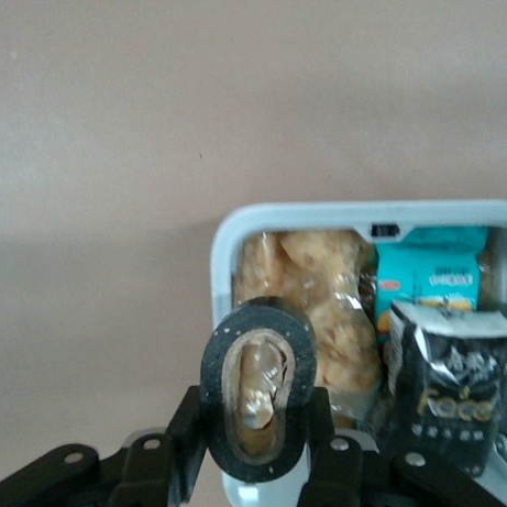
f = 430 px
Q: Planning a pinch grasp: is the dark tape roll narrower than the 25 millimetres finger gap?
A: no
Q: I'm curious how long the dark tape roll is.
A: approximately 62 millimetres
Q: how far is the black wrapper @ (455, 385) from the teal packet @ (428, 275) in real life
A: approximately 49 millimetres
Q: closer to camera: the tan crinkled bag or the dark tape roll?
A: the dark tape roll
